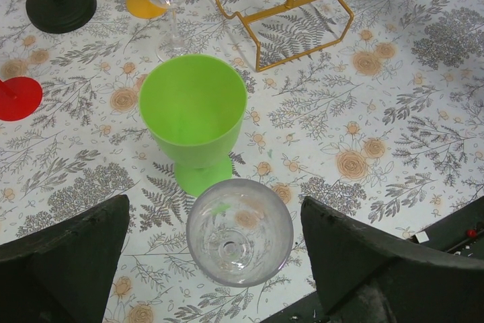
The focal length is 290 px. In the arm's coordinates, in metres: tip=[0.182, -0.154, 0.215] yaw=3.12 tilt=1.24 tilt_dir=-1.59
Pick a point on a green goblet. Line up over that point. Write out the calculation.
Green goblet: at (193, 100)
Going straight down, the gripper lands at: (212, 200)
Offset right in the image ≈ -0.022 m
Offset up in the image ≈ 0.122 m
Image right, in the arm's axes = (cos(yaw), sin(yaw)) = (cos(3.12), sin(3.12)) = (-1.000, 0.022)
Image up, in the arm's axes = (-sin(yaw), cos(yaw)) = (-0.022, -1.000)
Move = offset right · image right + offset up · image up = -0.022 · (-1.000, 0.022) + 0.122 · (-0.022, -1.000) = (0.019, -0.122) m
Target = tip + move = (0.182, -0.154) + (0.019, -0.122) = (0.201, -0.276) m
Distance to move = √(0.019² + (-0.122)²) = 0.123 m
Lined up before moving (within 0.02 m)? 0.123 ≥ 0.02, so no
